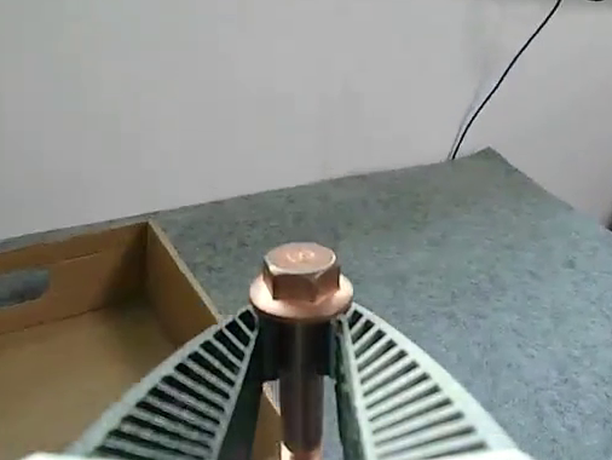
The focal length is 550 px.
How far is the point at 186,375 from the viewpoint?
102mm

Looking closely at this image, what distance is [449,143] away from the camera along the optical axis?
71.3cm

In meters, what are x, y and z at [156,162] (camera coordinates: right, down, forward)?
(-0.134, -0.060, 0.493)

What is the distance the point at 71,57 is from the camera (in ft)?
1.31

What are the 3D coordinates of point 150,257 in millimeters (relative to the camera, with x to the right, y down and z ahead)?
(-107, 19, 379)

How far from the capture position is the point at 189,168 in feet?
1.69

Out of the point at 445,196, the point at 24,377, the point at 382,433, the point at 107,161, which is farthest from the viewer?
the point at 445,196

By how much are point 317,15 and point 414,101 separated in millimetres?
182

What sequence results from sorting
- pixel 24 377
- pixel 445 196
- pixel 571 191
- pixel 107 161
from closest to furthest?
pixel 24 377, pixel 107 161, pixel 445 196, pixel 571 191

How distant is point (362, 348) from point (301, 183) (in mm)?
505

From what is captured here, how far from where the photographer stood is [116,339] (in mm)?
360

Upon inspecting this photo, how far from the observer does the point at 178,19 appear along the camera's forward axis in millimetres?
430

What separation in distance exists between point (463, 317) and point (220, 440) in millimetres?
415

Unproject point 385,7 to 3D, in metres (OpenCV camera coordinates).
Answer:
(0.077, -0.217, 0.535)

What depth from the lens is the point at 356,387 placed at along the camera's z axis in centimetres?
9.3

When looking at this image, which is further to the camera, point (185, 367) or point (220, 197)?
point (220, 197)

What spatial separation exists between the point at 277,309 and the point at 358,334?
0.058ft

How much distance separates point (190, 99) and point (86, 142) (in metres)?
0.09

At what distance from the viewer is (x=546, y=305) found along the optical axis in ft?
1.69

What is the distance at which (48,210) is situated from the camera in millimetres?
458

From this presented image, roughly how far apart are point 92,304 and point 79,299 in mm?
11

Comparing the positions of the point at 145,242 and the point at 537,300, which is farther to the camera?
the point at 537,300

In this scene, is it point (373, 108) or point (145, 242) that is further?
point (373, 108)
